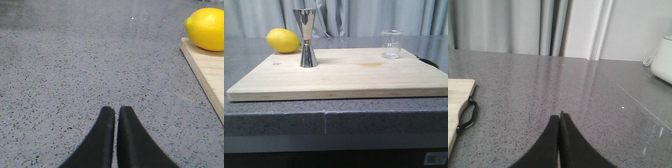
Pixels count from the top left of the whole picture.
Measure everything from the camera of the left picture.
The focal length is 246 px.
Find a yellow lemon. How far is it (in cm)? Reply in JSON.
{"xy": [213, 29], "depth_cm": 35.2}
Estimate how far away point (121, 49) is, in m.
0.408
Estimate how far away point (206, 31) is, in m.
0.356
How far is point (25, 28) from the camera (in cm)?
44.4
